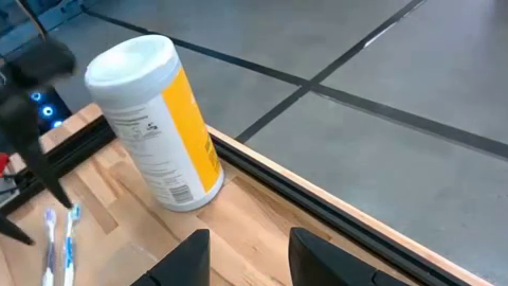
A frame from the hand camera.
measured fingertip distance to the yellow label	314 mm
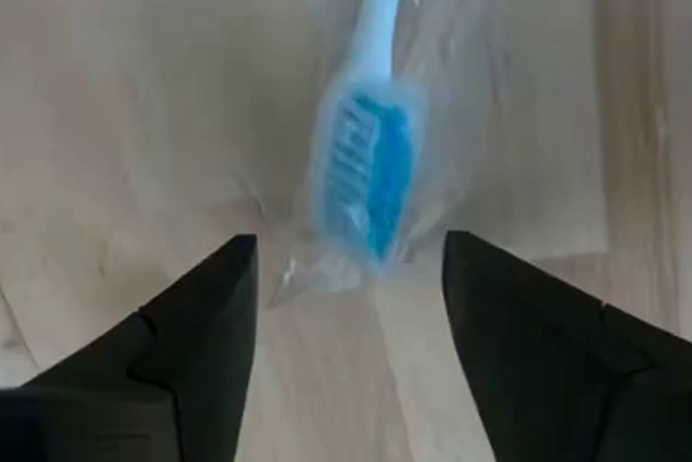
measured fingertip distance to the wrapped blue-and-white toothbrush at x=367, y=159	20 mm
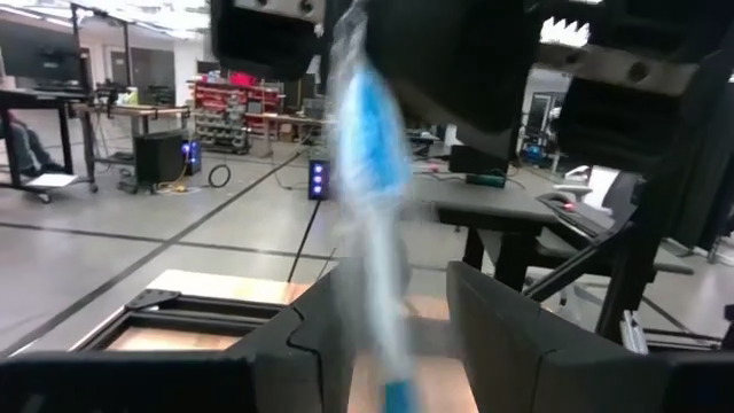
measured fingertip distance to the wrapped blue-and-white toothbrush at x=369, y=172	50 mm
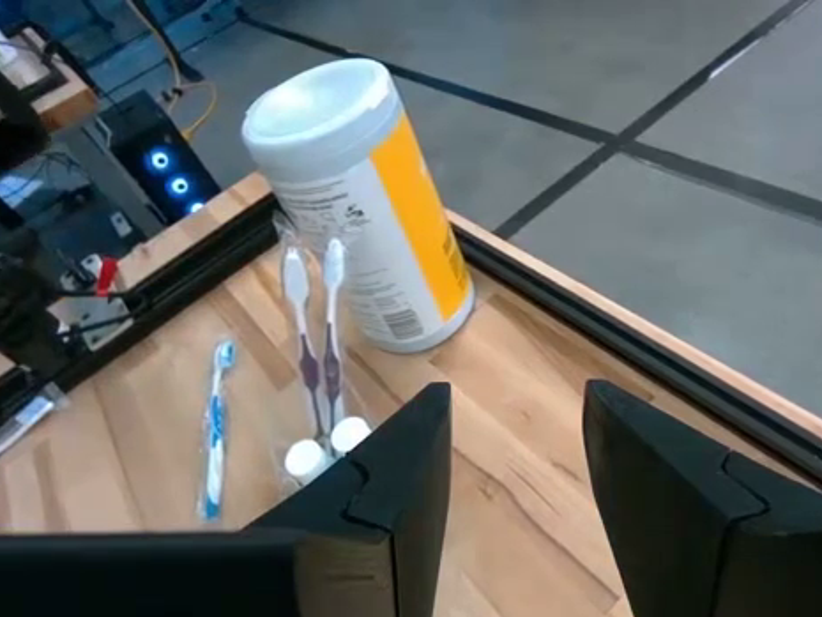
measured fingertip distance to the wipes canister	294 mm
